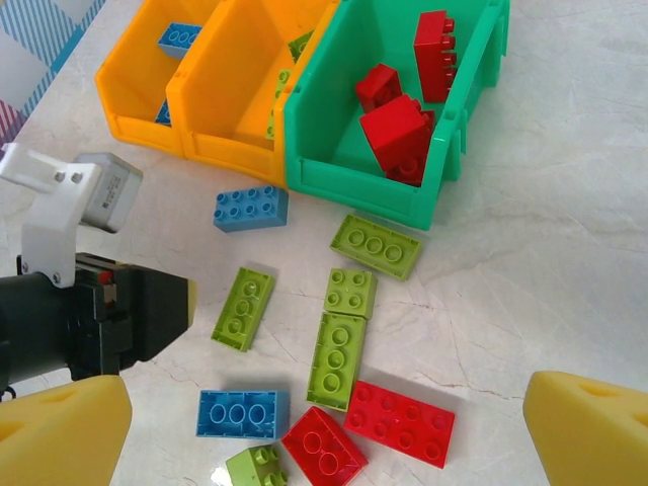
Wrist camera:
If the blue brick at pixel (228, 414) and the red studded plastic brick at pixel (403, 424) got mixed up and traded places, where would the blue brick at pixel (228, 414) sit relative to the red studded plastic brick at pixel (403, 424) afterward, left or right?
right

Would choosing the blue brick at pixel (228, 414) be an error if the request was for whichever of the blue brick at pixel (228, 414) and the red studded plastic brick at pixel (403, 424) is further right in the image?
yes

